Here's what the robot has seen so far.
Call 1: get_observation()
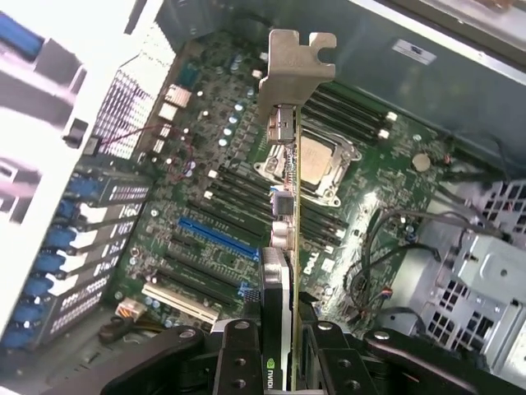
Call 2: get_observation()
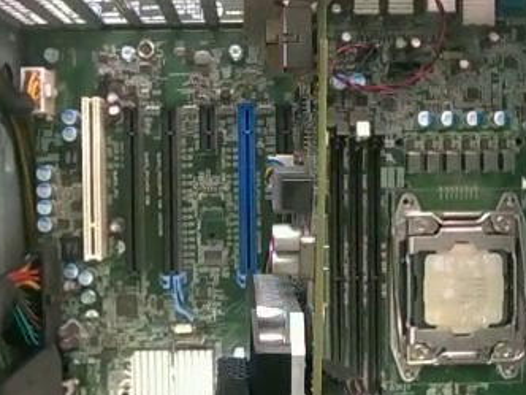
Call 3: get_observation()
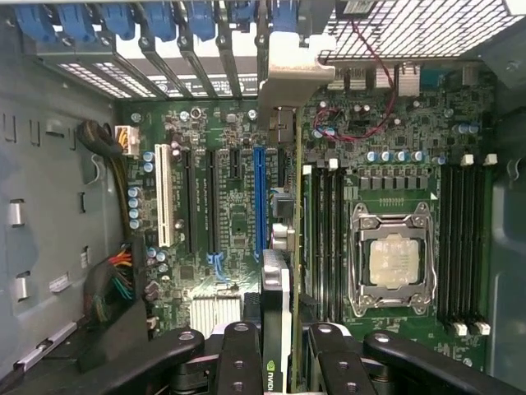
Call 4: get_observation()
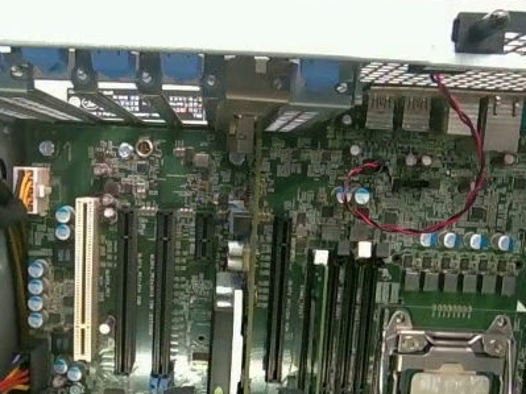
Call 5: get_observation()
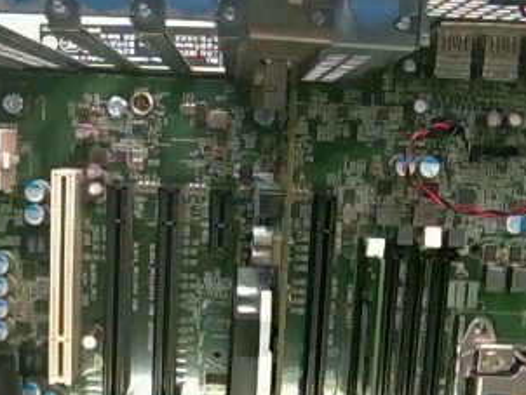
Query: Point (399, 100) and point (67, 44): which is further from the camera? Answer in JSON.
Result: {"answer": "point (399, 100)"}
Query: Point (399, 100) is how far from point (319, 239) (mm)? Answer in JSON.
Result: {"answer_mm": 64}
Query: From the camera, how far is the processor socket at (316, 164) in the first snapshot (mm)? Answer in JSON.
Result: {"answer_mm": 348}
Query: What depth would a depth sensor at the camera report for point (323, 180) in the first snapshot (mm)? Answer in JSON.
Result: {"answer_mm": 351}
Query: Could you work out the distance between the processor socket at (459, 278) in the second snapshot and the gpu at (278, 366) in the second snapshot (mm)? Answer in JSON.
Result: {"answer_mm": 237}
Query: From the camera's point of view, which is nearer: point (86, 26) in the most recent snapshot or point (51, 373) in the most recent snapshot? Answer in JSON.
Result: {"answer": "point (86, 26) in the most recent snapshot"}
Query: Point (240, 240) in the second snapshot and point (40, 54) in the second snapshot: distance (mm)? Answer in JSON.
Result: {"answer_mm": 148}
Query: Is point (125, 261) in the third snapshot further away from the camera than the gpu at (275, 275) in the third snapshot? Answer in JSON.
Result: {"answer": true}
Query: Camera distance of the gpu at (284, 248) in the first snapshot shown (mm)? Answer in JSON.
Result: {"answer_mm": 150}
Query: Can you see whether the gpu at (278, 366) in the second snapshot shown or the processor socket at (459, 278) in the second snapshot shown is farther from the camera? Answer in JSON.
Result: {"answer": "processor socket"}
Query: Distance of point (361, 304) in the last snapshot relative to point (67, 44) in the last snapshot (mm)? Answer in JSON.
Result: {"answer_mm": 155}
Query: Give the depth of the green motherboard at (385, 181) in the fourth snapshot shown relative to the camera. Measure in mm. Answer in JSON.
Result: {"answer_mm": 282}
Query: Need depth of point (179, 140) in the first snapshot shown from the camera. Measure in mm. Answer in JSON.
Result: {"answer_mm": 352}
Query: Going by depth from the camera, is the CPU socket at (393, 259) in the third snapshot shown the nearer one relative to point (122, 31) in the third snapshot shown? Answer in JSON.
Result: {"answer": false}
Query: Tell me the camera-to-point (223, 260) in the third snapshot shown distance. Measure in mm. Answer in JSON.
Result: {"answer_mm": 288}
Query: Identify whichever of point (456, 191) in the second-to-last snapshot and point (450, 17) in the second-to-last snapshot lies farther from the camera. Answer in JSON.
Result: {"answer": "point (456, 191) in the second-to-last snapshot"}
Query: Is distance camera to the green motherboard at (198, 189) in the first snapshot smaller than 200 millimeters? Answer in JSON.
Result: {"answer": false}
